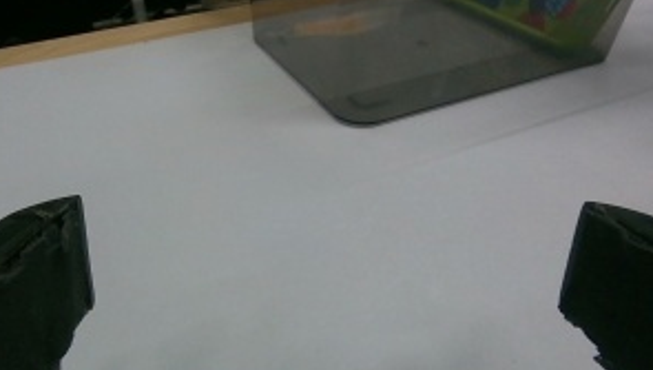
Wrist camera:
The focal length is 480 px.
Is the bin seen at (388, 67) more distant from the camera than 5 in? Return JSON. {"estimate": true}
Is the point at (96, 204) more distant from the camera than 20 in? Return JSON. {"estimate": false}
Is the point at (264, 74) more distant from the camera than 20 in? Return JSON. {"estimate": false}
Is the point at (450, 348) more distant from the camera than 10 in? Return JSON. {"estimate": false}
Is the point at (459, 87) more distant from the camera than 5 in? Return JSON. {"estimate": true}
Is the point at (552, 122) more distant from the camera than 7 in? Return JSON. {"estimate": true}
